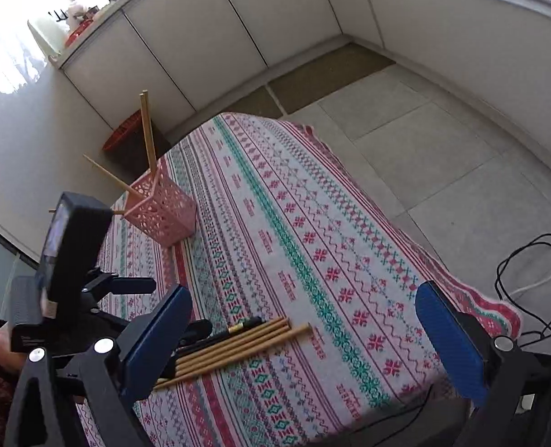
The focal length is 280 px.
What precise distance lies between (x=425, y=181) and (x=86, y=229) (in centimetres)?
63.9

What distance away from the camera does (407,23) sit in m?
0.593

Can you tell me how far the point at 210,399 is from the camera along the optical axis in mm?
263

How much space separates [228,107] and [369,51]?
72.0 centimetres

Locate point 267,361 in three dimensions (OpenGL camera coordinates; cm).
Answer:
(-1.1, -14.2, -26.2)

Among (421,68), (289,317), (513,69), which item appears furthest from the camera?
(421,68)

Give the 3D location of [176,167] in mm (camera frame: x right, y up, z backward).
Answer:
(-219, 120, -577)

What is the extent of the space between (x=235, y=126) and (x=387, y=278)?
1.486 ft

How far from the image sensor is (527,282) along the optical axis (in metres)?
0.348

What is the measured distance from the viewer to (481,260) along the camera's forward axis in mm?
422

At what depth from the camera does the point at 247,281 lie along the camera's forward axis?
33.0 centimetres

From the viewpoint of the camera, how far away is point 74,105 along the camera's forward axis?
92.1 cm

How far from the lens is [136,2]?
2.551 feet

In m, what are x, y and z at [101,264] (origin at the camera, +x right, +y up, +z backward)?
(-0.401, -0.098, -0.545)

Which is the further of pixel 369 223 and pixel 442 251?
pixel 442 251

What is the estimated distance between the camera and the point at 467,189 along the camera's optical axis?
1.665 ft

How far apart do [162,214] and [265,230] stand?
0.515ft

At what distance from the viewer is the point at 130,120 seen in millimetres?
1112

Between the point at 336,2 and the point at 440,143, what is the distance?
82.0 centimetres

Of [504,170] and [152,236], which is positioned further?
[504,170]

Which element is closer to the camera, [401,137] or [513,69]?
[513,69]

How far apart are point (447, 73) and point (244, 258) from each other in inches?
28.83

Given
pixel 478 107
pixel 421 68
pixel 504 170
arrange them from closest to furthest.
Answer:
pixel 504 170 < pixel 478 107 < pixel 421 68
